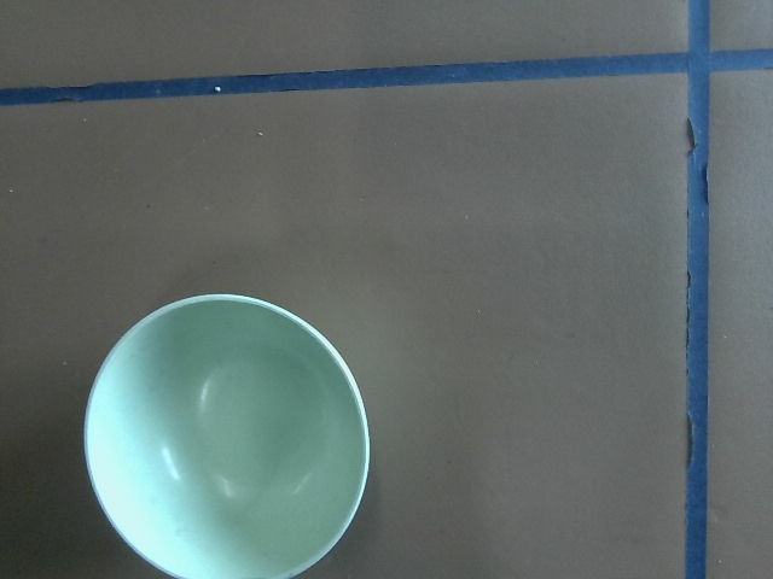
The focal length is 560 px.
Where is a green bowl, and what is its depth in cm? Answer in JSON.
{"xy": [230, 449], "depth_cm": 30.0}
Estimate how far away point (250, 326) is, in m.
0.277
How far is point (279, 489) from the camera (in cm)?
29.6
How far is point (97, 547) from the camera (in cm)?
32.4
